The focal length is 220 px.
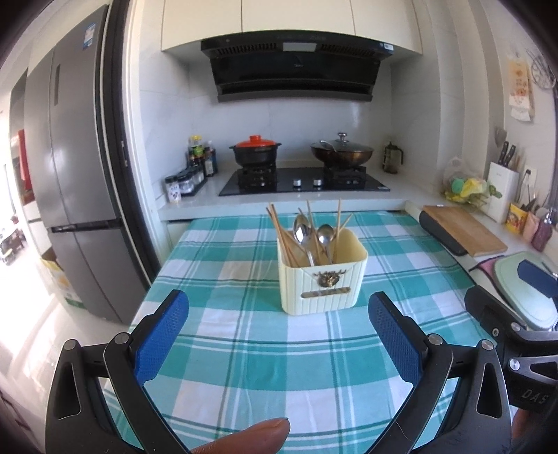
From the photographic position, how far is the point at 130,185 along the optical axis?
2.141 feet

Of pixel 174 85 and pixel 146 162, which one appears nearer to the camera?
pixel 146 162

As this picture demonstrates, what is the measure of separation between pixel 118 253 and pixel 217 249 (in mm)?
603

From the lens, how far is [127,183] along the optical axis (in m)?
0.644

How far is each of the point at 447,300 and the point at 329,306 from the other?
0.308 metres

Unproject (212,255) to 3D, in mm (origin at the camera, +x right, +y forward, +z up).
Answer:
(-187, 602, -70)

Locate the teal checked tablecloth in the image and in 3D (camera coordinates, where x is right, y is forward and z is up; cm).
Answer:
(244,349), at (-5.8, 34.2, -21.1)

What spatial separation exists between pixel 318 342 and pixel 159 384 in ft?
0.984

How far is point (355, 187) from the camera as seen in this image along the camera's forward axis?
2.927 feet

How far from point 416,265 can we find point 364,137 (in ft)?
3.216

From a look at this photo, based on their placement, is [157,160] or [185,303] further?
[157,160]

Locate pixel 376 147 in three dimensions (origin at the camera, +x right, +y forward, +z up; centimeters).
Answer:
(63.9, 121.2, 53.6)

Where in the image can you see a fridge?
(77, 174)

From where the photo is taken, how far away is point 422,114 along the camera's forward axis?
0.795 m

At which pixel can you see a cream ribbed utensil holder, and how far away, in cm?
(323, 279), 36.1 cm

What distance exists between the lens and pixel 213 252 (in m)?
0.617

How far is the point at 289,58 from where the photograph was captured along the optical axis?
0.819 meters

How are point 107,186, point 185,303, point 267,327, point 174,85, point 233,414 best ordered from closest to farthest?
1. point 185,303
2. point 233,414
3. point 267,327
4. point 107,186
5. point 174,85

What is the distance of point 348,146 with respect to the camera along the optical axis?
0.894 metres

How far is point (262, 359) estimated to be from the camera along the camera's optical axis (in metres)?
0.323
